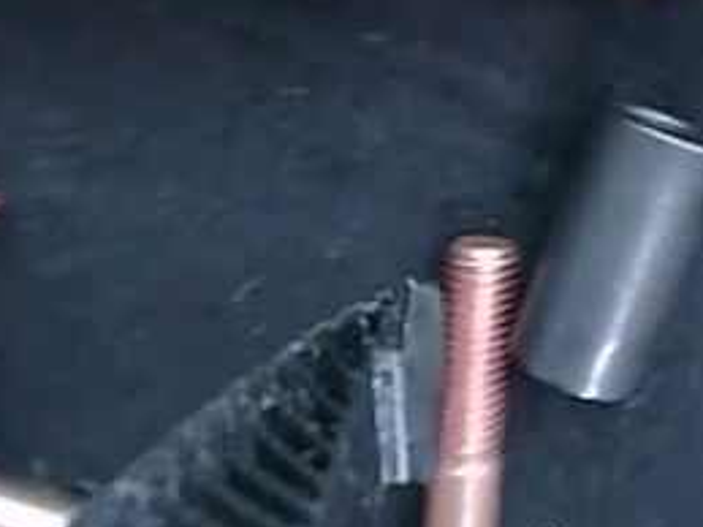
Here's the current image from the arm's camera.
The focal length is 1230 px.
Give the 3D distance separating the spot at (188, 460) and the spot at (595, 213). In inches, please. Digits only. 2.8
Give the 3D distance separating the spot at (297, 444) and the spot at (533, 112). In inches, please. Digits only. 2.6
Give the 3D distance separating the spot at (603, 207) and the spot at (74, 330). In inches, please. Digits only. 2.9
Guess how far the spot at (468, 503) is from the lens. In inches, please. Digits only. 6.7
